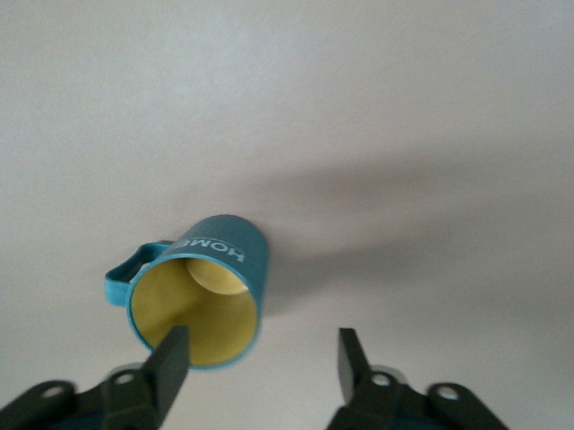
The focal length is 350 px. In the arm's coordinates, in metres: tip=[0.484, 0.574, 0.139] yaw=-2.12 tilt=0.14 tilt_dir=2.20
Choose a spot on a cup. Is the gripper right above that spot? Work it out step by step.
Cup: pixel (200, 281)
Spot straight below the gripper: (283, 246)
Error right in the image: about -0.071 m
Error up in the image: about -0.028 m
Image right, in the arm's axes = (cos(yaw), sin(yaw)) = (cos(-2.12), sin(-2.12)) = (-0.522, -0.853)
Image up, in the arm's axes = (-sin(yaw), cos(yaw)) = (0.853, -0.522)
Move = error right * image right + error up * image up = -0.071 * (-0.522, -0.853) + (-0.028) * (0.853, -0.522) = (0.013, 0.075) m
New position = tip + move = (0.484, 0.574) + (0.013, 0.075) = (0.497, 0.649) m
Length of the move = sqrt(0.013^2 + 0.075^2) = 0.076 m
Lined up (within 0.02 m)? 0.076 >= 0.02, so no
